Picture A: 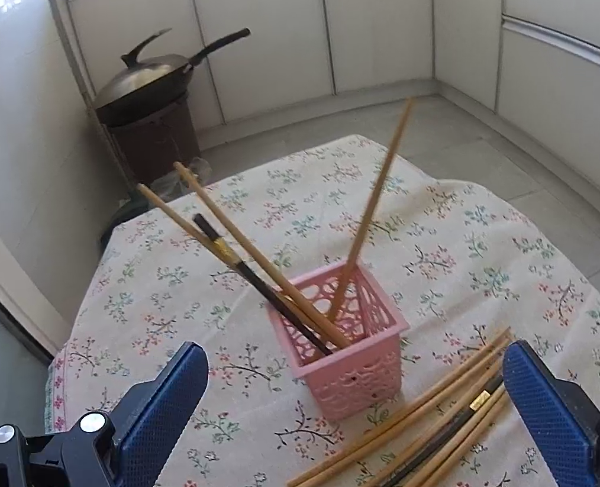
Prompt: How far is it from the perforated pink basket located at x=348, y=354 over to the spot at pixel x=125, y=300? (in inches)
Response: 12.8 inches.

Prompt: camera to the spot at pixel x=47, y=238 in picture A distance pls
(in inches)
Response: 25.1 inches.

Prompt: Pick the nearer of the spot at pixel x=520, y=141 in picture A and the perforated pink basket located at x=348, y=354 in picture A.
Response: The perforated pink basket located at x=348, y=354 in picture A.

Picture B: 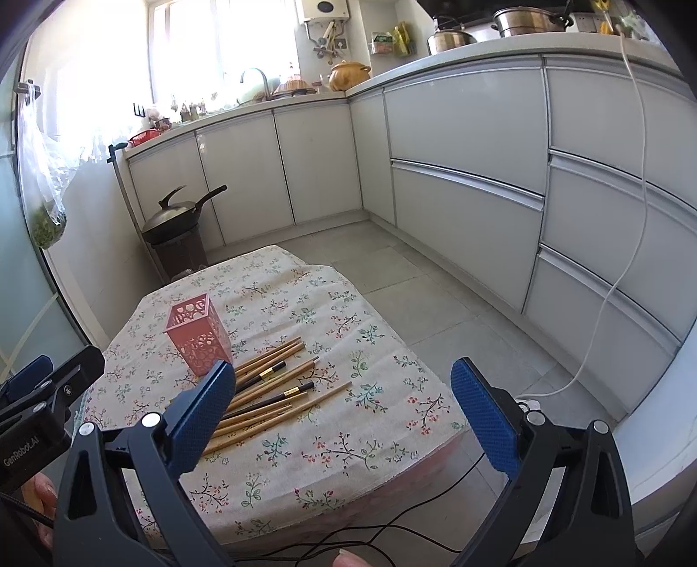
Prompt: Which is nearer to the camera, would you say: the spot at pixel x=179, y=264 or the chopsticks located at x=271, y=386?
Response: The chopsticks located at x=271, y=386.

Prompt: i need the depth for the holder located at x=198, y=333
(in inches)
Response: 13.3 inches.

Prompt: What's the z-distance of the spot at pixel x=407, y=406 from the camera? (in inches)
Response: 11.4 inches.

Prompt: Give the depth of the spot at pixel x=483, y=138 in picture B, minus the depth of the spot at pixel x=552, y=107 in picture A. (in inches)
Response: -6.6 inches.

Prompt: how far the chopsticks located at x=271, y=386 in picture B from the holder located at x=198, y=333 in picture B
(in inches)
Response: 5.0 inches.

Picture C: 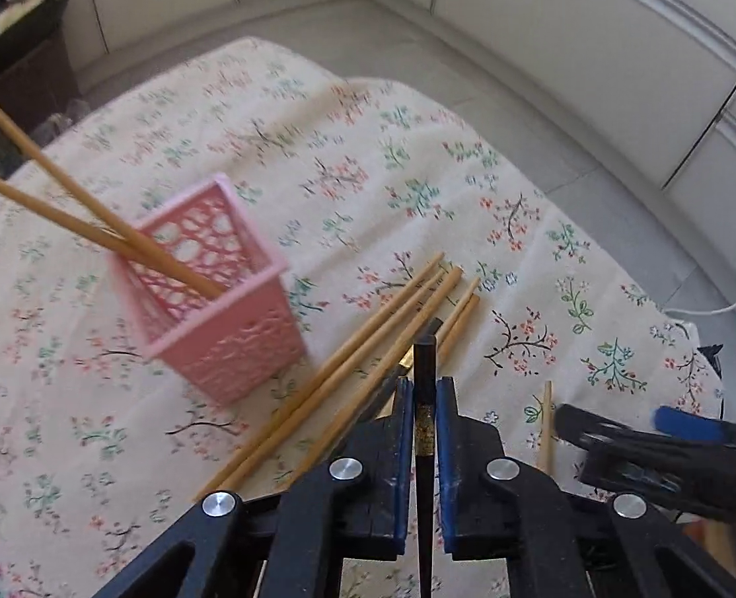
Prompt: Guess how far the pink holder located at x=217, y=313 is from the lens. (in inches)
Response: 6.4 inches.

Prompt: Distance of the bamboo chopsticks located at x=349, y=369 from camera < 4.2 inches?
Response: No.

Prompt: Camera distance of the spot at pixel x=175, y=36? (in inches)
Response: 35.6 inches.

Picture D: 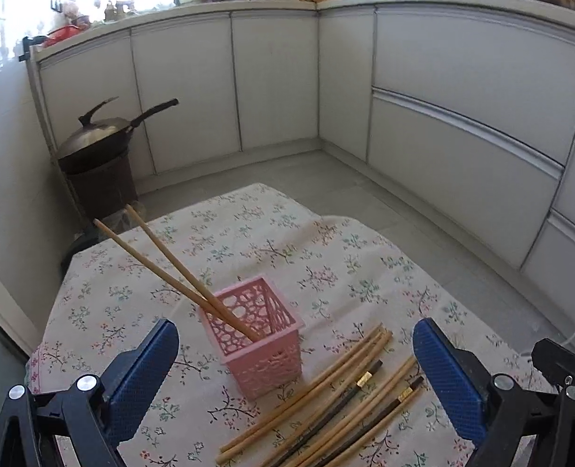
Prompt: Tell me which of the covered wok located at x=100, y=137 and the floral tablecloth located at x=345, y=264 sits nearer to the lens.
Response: The floral tablecloth.

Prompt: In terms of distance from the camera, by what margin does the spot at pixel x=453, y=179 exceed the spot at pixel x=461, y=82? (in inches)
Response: 5.9 inches.

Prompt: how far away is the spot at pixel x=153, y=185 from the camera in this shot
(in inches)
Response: 46.7 inches.

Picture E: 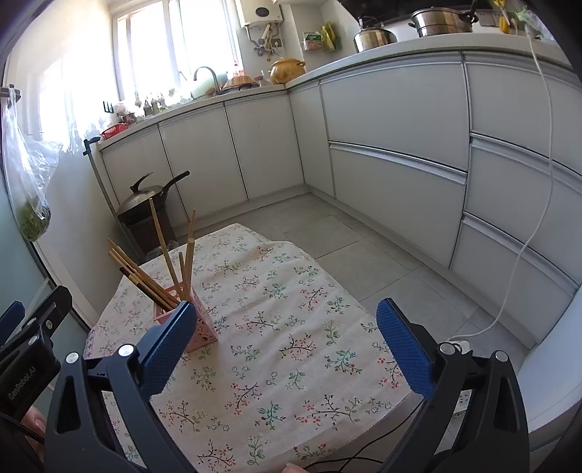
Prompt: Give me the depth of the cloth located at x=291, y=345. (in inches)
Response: 12.9 inches.

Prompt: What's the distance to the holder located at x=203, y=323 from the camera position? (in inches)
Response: 13.0 inches.

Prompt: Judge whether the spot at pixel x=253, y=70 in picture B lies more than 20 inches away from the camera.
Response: Yes.

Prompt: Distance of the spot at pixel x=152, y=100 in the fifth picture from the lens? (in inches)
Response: 51.2 inches.

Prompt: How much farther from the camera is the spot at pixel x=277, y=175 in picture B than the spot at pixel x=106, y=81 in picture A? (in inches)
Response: 11.1 inches.

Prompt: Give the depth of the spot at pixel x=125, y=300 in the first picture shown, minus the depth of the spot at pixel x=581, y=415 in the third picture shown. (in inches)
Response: 9.4 inches.

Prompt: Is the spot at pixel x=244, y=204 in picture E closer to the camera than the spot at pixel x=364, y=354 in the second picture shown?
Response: No.

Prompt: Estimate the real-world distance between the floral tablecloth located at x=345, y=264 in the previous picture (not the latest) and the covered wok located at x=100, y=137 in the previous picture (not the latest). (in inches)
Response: 31.4 inches.

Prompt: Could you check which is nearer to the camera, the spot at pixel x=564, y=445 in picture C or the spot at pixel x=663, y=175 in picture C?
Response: The spot at pixel x=564, y=445 in picture C.

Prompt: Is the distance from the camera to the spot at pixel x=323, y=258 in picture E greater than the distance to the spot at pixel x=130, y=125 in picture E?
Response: No.

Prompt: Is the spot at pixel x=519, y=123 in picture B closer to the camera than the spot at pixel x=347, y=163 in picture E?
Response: Yes.

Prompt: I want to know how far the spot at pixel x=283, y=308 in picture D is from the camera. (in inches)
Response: 10.0 inches.

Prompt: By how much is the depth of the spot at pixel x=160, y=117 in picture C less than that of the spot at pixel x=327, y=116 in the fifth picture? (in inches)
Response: 22.5 inches.

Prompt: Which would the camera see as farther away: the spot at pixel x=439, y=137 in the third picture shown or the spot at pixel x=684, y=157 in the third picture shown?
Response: The spot at pixel x=684, y=157 in the third picture shown.

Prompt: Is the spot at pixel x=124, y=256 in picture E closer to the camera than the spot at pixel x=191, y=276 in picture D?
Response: No.

